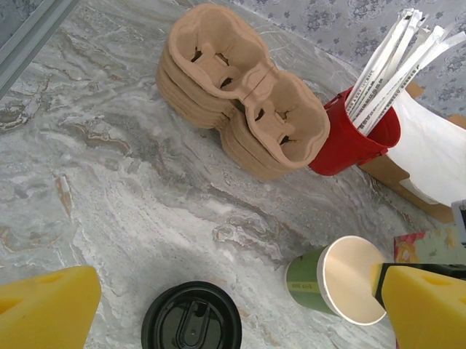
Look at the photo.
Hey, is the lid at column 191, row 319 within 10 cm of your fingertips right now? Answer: No
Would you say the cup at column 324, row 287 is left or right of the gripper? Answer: Right
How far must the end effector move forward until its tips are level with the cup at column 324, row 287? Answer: About 13.6 cm
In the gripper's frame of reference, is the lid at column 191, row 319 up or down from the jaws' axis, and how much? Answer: Down by 18.2 cm
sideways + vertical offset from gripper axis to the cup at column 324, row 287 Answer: Right by 8.3 cm, down by 14.8 cm
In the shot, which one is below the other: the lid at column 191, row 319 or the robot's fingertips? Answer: The lid at column 191, row 319
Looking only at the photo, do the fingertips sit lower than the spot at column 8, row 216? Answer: Yes
